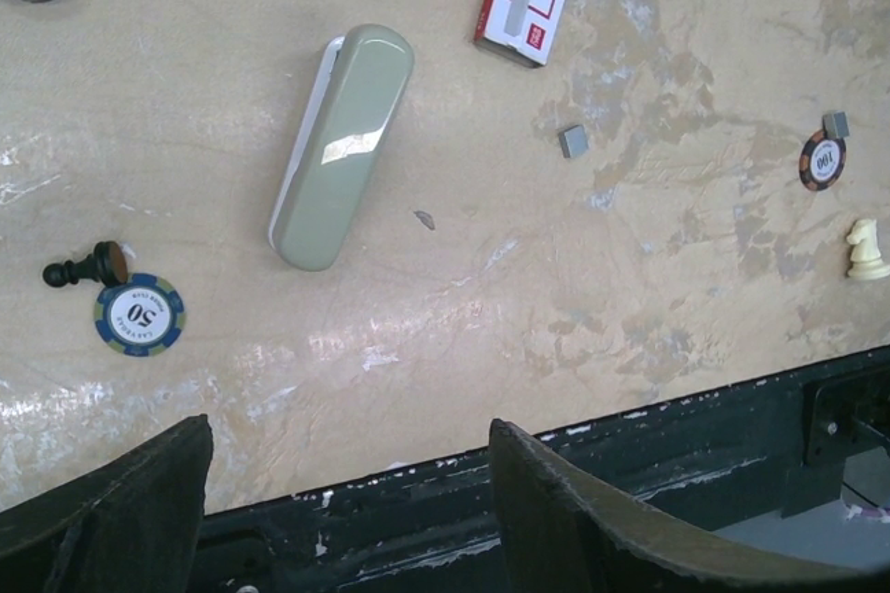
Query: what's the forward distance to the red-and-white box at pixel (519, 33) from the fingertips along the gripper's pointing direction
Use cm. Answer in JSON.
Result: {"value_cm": 22.3}
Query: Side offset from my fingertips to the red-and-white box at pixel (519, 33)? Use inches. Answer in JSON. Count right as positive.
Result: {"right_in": 3.0}
